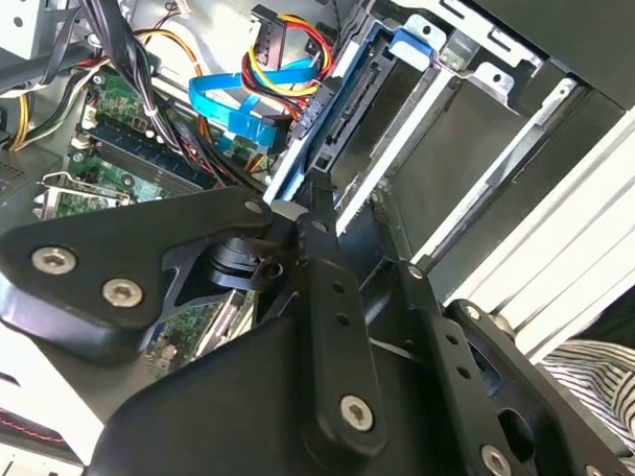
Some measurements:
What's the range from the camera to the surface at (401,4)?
148 mm.
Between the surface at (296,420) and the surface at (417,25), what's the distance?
152 mm.
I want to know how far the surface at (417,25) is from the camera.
160 mm.
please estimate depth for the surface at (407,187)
321 mm.
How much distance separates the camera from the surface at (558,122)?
166 mm.
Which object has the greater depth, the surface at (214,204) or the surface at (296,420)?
The surface at (214,204).
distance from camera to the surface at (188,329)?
449 mm.
